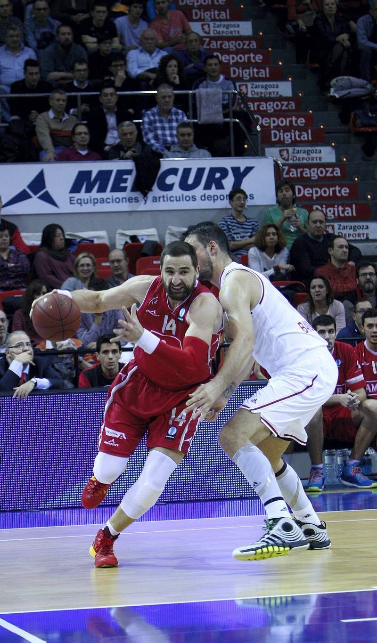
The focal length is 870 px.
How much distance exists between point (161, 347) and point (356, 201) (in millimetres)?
10300

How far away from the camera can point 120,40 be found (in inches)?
550

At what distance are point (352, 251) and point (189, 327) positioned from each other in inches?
270

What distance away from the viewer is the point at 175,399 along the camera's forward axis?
4.72 m

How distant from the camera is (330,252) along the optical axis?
33.6 feet

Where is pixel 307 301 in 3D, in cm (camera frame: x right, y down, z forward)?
(125, -21, 906)

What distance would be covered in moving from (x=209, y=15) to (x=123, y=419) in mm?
13167

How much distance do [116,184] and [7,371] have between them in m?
4.86

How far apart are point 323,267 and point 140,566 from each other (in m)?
6.16

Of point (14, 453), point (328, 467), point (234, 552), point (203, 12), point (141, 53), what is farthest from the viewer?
point (203, 12)

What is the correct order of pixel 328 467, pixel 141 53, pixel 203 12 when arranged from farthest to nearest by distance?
pixel 203 12
pixel 141 53
pixel 328 467

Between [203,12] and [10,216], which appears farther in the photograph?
[203,12]

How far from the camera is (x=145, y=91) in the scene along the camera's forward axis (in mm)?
12281

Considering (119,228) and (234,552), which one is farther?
(119,228)

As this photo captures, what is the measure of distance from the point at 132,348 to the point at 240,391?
1.09 metres

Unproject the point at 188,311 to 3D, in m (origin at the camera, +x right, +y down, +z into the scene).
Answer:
(0.00, -0.05, 4.66)

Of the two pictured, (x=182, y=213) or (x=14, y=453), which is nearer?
(x=14, y=453)

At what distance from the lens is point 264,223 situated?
441 inches

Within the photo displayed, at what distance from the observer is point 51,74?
1260cm

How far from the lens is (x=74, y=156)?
37.9ft

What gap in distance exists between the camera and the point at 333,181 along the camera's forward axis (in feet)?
47.2

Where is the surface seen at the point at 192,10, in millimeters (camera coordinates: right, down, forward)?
(66, -5831, 16203)

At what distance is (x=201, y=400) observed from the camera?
425 cm
